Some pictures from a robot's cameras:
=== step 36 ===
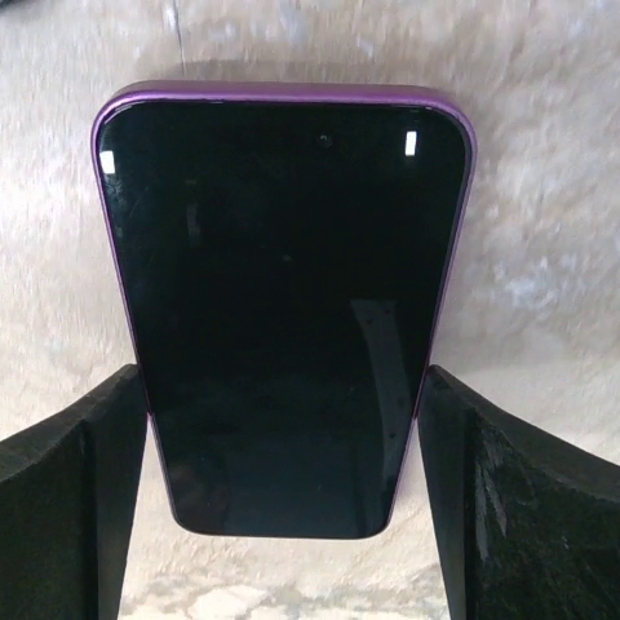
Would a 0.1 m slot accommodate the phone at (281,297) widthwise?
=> yes
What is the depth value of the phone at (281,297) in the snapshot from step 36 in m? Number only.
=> 0.123
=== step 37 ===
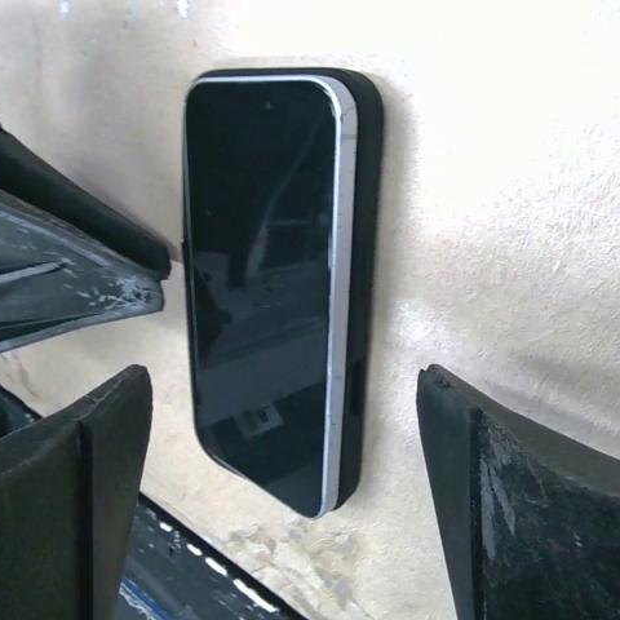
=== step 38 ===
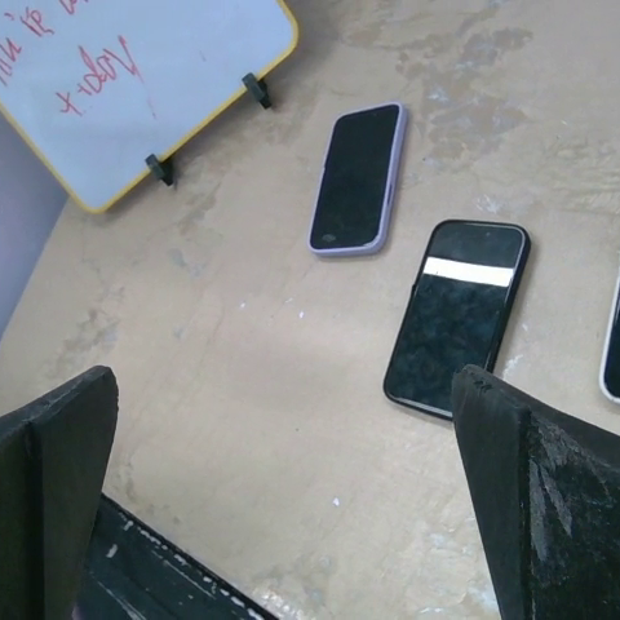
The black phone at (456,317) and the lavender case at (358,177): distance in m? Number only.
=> 0.170
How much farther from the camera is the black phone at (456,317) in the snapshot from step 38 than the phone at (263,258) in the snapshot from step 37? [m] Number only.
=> 0.225
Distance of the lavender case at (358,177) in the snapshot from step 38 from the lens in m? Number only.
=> 0.507
